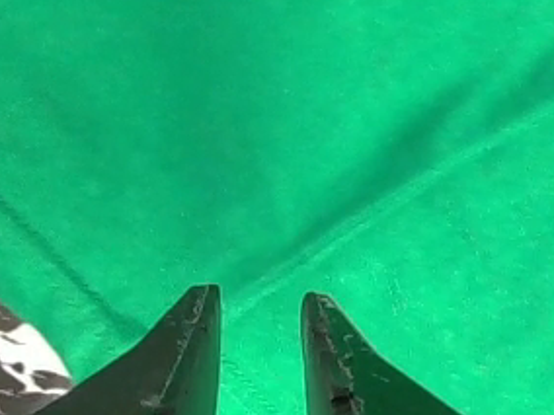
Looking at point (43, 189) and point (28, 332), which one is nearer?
point (43, 189)

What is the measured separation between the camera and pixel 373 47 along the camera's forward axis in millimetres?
154

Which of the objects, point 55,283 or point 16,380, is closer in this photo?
point 55,283

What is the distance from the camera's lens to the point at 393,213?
0.17 meters

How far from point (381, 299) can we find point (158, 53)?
3.12 inches

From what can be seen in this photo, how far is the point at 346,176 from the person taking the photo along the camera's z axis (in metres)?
0.17

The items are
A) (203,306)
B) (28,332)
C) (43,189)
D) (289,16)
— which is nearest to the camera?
(203,306)

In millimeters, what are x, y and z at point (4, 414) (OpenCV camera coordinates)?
(-78, 59, 216)

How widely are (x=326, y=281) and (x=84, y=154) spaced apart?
0.06 meters

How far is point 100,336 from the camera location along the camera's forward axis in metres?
0.19

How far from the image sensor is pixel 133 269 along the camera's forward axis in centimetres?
18.2

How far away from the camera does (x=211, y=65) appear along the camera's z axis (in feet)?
0.52

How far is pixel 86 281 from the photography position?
0.602 ft

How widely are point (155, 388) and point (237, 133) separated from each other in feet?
0.27

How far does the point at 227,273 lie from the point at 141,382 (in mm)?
88

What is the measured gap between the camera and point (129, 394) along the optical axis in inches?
3.56

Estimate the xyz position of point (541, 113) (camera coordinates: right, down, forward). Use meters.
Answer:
(0.055, -0.019, 0.157)

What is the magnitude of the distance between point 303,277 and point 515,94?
0.07 metres

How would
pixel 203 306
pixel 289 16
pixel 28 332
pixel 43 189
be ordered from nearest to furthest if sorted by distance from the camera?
pixel 203 306
pixel 289 16
pixel 43 189
pixel 28 332

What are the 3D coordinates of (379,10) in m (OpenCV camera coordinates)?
(0.020, -0.039, 0.150)

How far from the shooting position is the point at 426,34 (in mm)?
152

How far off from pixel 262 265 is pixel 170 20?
61mm
